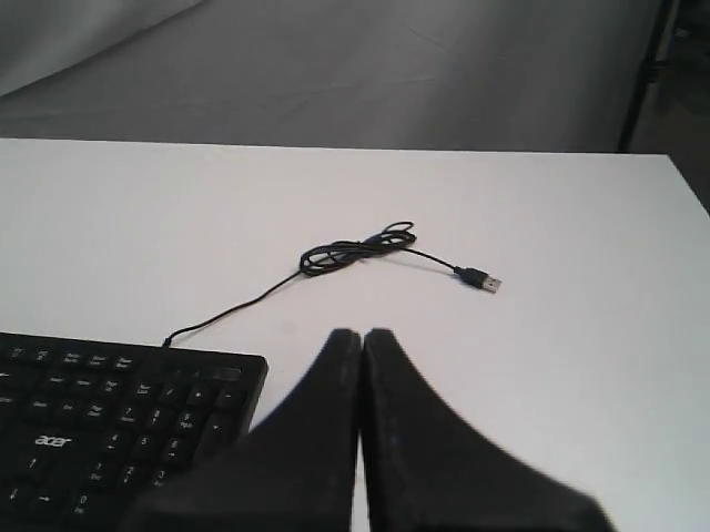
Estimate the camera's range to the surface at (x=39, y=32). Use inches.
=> 42.7 inches
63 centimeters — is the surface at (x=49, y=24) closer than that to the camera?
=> nope
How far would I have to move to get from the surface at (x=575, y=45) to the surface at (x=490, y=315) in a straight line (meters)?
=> 0.743 meters
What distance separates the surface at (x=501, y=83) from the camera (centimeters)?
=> 104.8 centimeters
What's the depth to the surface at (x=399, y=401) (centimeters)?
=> 8.4 centimeters
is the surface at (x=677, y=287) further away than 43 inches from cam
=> nope
